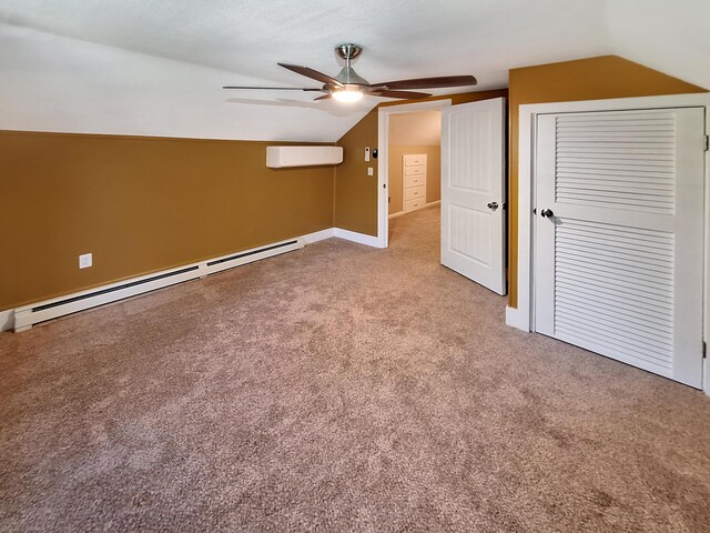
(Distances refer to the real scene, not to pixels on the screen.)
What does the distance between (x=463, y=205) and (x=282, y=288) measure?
7.01ft

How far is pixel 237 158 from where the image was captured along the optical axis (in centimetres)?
471

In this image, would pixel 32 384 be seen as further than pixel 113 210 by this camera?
No

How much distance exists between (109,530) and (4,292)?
263 centimetres

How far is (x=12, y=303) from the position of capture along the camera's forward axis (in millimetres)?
3188

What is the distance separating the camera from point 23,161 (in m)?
3.08

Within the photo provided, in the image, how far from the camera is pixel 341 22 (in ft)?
6.81

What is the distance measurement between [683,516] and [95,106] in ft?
14.3

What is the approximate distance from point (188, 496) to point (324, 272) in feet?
10.2

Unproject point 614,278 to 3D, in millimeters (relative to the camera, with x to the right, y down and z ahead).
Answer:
(1719, 77, 2596)

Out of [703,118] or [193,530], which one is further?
[703,118]

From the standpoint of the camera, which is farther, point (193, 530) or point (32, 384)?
point (32, 384)

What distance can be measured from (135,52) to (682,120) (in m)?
3.47

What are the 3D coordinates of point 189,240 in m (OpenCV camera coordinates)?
(-1.85, -0.29, 4.37)

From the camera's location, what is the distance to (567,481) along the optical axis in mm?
1682

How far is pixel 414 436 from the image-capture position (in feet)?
6.43

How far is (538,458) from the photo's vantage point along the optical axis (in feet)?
5.94

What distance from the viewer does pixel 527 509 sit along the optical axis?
5.08 feet

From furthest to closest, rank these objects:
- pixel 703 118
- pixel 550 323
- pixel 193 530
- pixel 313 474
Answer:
pixel 550 323
pixel 703 118
pixel 313 474
pixel 193 530

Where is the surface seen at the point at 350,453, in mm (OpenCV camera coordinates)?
(-24, 885, 1851)

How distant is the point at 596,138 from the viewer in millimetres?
2562

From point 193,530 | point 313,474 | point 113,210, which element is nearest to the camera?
point 193,530

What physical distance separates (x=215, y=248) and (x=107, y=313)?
1.45m
